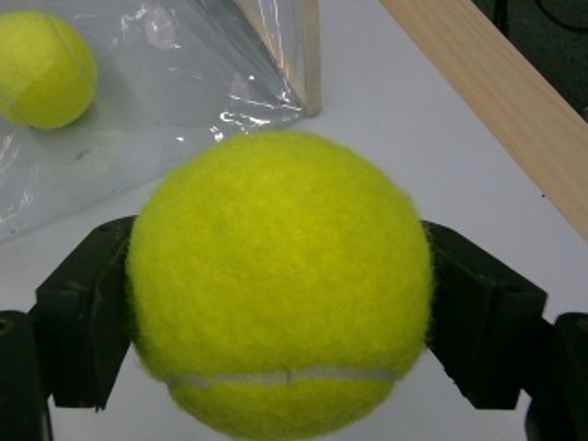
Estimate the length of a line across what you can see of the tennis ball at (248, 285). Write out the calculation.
Actual size ≈ 5.9 cm
Opposite edges: (129, 285), (430, 285)
Size in pixels = 430 - 129 = 301 px
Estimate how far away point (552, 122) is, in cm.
31.8
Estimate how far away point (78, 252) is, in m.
0.080
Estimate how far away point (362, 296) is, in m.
0.068
